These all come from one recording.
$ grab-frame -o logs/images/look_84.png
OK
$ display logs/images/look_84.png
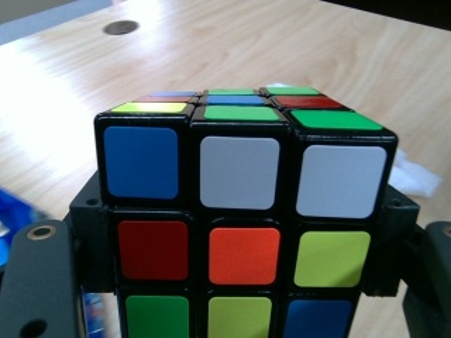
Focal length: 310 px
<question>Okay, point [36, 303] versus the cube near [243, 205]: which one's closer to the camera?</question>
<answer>point [36, 303]</answer>
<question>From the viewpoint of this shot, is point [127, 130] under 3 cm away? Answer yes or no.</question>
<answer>no</answer>
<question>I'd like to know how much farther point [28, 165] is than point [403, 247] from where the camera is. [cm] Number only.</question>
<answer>15.5</answer>
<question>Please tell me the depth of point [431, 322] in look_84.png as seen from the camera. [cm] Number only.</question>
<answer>6.7</answer>
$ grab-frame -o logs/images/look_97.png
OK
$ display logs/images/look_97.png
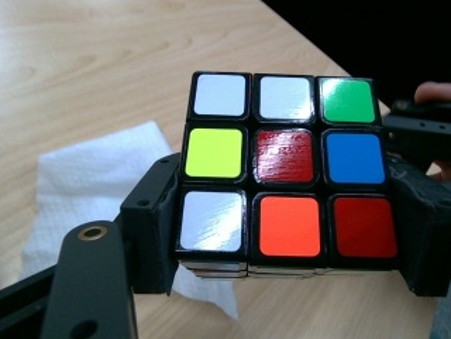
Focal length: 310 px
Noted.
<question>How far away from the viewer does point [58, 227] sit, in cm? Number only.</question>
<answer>17.7</answer>
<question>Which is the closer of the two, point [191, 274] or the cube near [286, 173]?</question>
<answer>cube near [286, 173]</answer>
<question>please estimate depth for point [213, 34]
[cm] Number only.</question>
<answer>37.5</answer>
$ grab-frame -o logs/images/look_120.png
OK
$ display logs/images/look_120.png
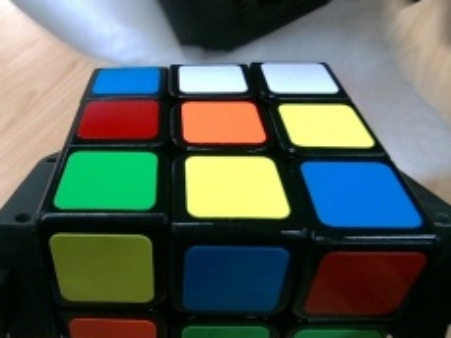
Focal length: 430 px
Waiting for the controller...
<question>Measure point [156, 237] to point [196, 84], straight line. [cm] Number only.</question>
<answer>4.3</answer>
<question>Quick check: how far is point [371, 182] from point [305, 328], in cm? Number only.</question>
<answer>2.7</answer>
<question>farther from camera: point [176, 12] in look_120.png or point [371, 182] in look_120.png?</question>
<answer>point [176, 12] in look_120.png</answer>
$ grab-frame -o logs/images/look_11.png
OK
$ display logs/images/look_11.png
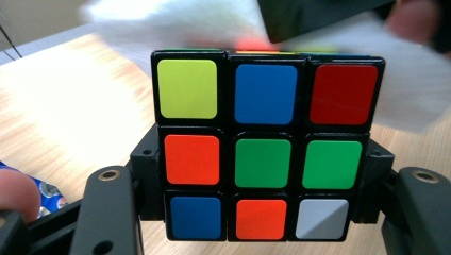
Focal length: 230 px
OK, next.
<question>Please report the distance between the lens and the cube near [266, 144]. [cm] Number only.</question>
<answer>6.9</answer>
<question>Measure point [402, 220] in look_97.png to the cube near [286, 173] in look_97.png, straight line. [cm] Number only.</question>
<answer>3.3</answer>
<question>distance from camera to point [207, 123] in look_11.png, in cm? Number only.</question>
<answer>6.9</answer>
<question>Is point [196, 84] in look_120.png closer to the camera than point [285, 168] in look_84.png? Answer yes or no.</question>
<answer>no</answer>
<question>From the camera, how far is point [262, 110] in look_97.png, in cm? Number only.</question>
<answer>9.4</answer>
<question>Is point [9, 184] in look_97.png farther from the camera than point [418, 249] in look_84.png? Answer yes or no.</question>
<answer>yes</answer>
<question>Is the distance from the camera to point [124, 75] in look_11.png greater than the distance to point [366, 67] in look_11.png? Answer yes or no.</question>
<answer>yes</answer>
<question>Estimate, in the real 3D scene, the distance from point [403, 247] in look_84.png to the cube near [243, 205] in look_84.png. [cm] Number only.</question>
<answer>4.0</answer>
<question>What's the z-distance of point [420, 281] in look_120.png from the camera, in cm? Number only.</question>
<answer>7.1</answer>
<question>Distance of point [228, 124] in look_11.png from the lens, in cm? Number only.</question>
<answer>6.8</answer>
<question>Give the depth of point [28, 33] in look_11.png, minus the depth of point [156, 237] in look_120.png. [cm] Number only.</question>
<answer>117.5</answer>
